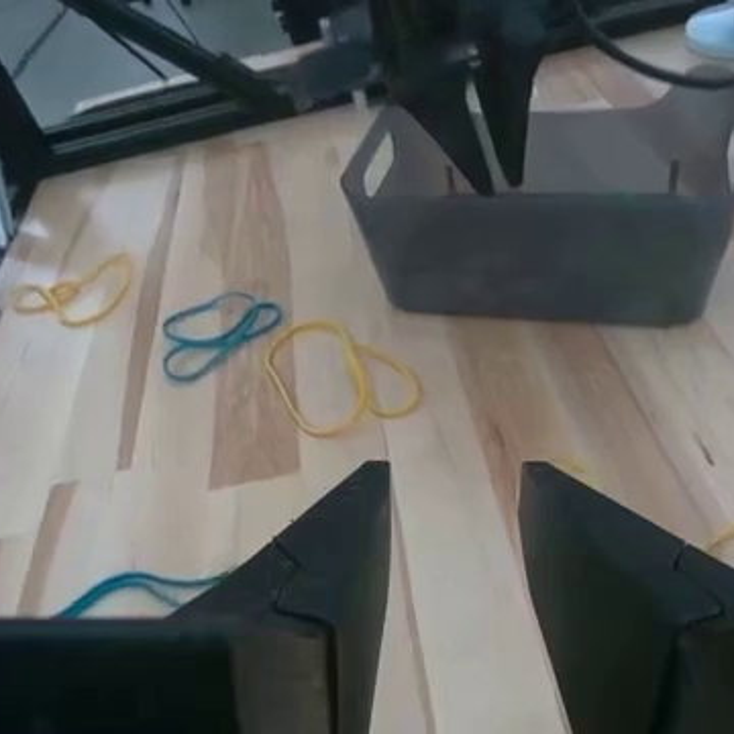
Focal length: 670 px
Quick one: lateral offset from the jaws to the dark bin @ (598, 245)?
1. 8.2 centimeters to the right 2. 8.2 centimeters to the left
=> 1
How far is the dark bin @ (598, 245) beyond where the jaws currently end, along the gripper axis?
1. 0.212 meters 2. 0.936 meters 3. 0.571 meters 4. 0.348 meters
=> 1
